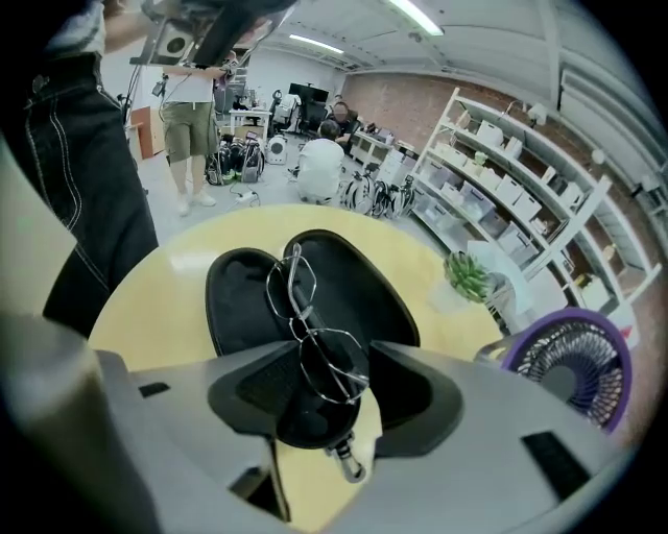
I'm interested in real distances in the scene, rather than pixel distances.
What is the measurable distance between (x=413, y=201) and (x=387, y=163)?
3.191 ft

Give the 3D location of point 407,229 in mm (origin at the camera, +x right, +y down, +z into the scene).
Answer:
(992, -460, 1982)

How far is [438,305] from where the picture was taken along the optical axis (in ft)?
0.622

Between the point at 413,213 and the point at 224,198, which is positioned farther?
the point at 413,213

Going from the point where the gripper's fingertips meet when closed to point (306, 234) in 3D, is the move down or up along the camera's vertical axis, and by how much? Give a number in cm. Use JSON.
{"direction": "up", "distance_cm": 8.6}

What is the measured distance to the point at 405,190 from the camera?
1.886 m

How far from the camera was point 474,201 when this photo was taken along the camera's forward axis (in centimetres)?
133.9

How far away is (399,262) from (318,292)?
15.8 cm

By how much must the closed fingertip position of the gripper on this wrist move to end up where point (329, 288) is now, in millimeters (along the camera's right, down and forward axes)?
(3, -29, 46)

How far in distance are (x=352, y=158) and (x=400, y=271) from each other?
4412mm

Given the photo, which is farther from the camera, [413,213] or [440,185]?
[413,213]

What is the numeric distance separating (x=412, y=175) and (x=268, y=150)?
86.02 inches

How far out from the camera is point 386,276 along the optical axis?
0.215m

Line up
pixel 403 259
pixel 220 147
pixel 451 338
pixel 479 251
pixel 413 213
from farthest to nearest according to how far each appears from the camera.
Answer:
pixel 413 213, pixel 220 147, pixel 479 251, pixel 403 259, pixel 451 338

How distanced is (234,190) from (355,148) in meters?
3.475

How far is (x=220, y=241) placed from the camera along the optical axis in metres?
0.167

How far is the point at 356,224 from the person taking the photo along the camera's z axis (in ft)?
0.912

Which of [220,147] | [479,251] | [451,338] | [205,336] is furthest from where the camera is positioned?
[220,147]

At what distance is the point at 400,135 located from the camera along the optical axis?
2.540 meters

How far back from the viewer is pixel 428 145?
1.664 meters

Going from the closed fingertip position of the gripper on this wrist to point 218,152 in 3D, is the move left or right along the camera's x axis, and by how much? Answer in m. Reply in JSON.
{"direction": "left", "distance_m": 1.185}

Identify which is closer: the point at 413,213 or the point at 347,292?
the point at 347,292

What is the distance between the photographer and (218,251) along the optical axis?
0.157 meters

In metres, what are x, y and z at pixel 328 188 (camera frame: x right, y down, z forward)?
(-0.053, -0.721, 1.409)

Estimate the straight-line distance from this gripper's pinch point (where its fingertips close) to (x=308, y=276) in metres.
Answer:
0.066

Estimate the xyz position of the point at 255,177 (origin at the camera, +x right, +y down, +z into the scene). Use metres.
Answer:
(-0.905, -0.995, 1.571)

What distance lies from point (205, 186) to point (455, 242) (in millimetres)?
3200
